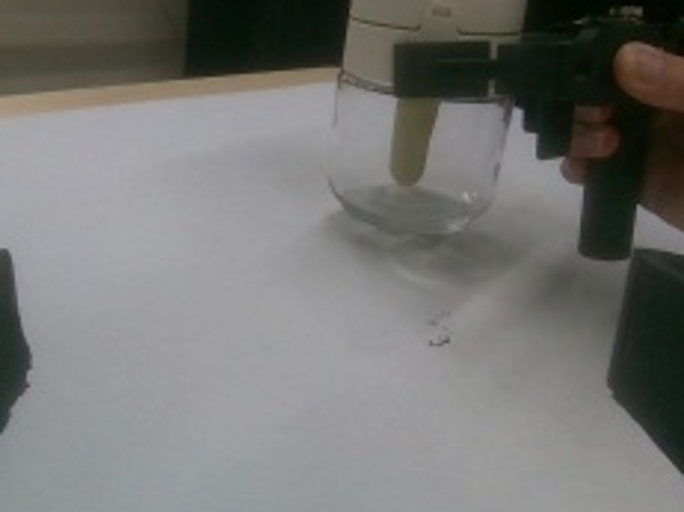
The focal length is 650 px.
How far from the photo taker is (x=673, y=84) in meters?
0.252

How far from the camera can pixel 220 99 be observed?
518 millimetres

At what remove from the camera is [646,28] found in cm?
25.7

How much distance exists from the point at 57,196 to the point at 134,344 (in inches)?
5.01

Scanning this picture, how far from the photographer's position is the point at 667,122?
11.71 inches

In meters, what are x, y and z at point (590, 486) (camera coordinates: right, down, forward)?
(0.080, 0.076, 0.226)

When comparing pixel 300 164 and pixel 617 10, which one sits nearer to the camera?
pixel 617 10

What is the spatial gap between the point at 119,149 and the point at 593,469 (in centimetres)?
30.4

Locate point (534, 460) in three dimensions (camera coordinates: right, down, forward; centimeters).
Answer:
(6.4, 6.9, 23.1)

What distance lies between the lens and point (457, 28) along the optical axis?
0.279 metres

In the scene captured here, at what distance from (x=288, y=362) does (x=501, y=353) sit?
9.4 cm

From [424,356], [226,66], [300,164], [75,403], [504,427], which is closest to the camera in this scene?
[75,403]

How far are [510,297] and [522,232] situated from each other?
3.32 inches

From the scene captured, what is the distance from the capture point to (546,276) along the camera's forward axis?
357mm

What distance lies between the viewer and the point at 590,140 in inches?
11.55

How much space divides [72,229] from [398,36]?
0.175m

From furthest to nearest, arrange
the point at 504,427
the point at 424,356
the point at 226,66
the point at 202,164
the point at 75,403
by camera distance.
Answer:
1. the point at 226,66
2. the point at 202,164
3. the point at 424,356
4. the point at 504,427
5. the point at 75,403

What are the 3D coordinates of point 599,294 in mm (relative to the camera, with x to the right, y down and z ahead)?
(130, 19, 351)

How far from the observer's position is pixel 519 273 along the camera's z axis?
13.89 inches

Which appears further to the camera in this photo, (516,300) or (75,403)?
(516,300)

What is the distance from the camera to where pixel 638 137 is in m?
0.294

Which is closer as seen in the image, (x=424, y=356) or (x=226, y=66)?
(x=424, y=356)

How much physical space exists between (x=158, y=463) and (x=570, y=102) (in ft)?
0.647
